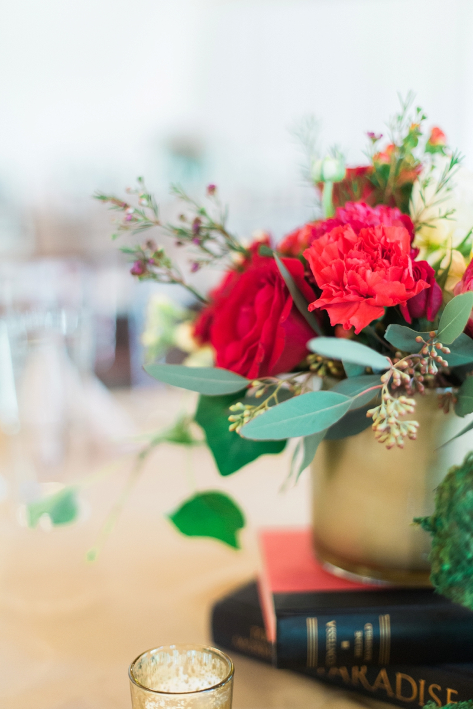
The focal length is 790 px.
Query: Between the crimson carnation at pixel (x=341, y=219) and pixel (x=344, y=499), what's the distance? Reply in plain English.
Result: About 18.7 centimeters, straight-line.
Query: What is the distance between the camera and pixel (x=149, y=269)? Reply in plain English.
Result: Somewhere near 53.8 centimeters.
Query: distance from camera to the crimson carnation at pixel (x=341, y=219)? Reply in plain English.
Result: 46.4 centimeters.
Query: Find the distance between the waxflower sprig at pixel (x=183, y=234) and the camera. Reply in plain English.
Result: Roughly 52.8 centimeters.
